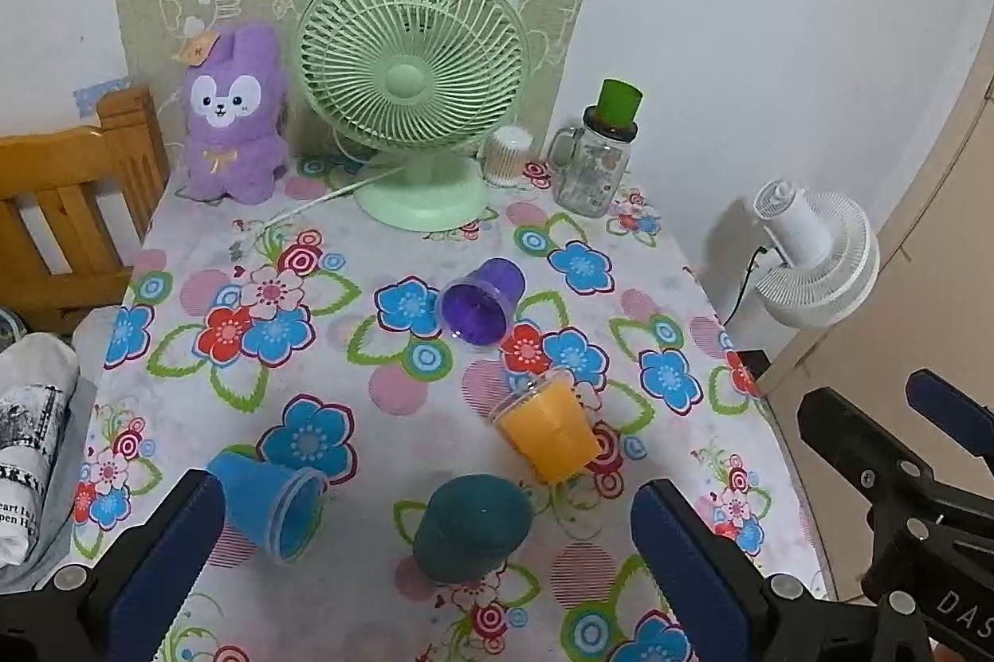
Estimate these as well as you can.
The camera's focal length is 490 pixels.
In a horizontally flipped copy of this image, which side of the blue cup at (269, 508) would the orange cup at (548, 432) be on, left or right?
Left.
If the photo is rotated 90 degrees clockwise, which ends up farther right: the purple plush rabbit or the white fan at (815, 265)?
The purple plush rabbit.
Subtracting the camera distance of the dark teal cup at (473, 528) from that of the green fan at (413, 86), is the result negative or positive?
Positive.
Suppose a tracker confused the two and placed the purple plush rabbit at the dark teal cup at (473, 528)'s location. In the image, is its error toward the left or right?
Right.
Reading the picture like a line of English text, which of the dark teal cup at (473, 528) or the purple plush rabbit would you reach last?
The dark teal cup.
If this photo were rotated 90 degrees counterclockwise, would the blue cup at (269, 508) be above or below the white fan at (815, 265)?
Below.
